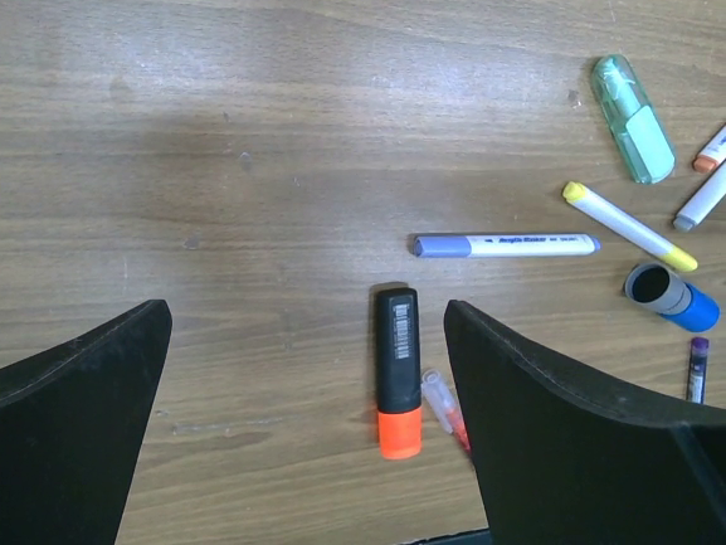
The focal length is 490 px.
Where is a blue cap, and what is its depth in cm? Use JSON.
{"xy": [702, 315], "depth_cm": 32.3}
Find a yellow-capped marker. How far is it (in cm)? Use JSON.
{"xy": [579, 195], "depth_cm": 29.3}
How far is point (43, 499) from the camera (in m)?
0.084
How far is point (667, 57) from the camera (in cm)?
29.6
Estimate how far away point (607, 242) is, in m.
0.320
